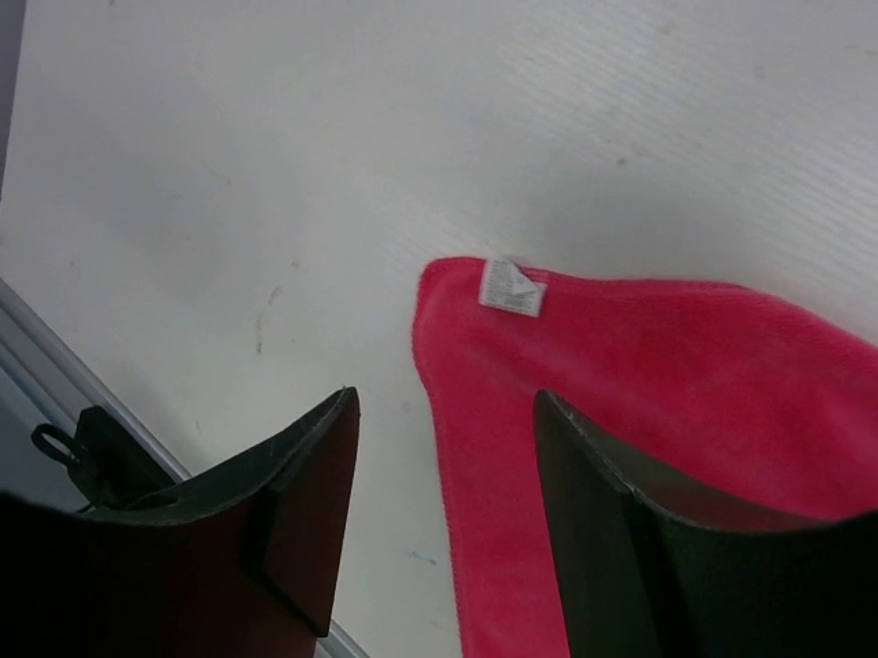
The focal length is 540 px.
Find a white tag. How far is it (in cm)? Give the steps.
Location: (511, 288)
Edges: (483, 280), (542, 293)
Apparent size = sqrt((542 - 483)^2 + (293 - 280)^2) = 60 px
True size: about 2.5 cm
Depth = focal length * true size / apparent size = 540 * 2.5 / 60 = 22.5 cm
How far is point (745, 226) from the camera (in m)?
0.181
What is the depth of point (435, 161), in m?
0.228
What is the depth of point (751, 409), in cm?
18.7
